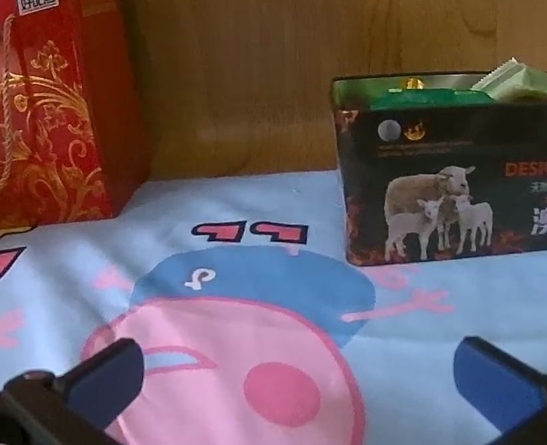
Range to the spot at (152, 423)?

Roughly 17 cm from the viewpoint.

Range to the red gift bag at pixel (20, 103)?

Roughly 33 cm from the viewpoint.

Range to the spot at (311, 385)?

Roughly 18 cm from the viewpoint.

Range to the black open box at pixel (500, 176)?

Roughly 23 cm from the viewpoint.

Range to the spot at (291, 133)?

Roughly 43 cm from the viewpoint.

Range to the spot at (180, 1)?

Roughly 39 cm from the viewpoint.

